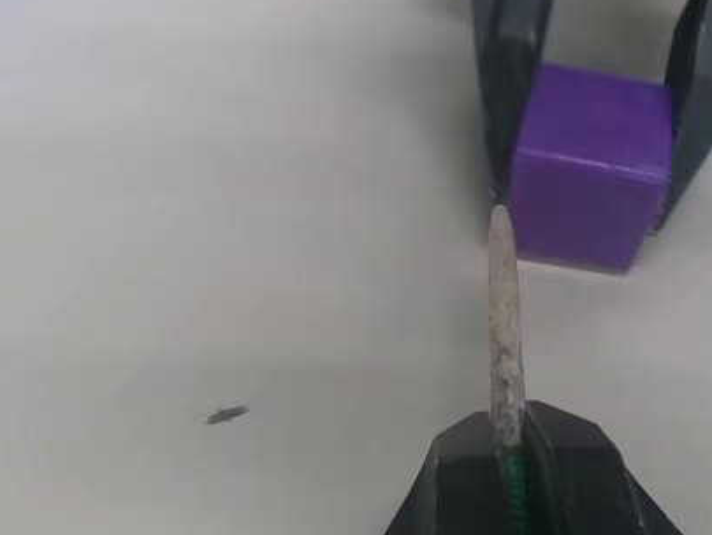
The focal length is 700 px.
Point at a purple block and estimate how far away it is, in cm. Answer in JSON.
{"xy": [589, 175], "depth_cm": 13.5}
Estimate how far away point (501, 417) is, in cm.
9.2
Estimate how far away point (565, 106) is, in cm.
14.0
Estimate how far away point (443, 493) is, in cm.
7.2
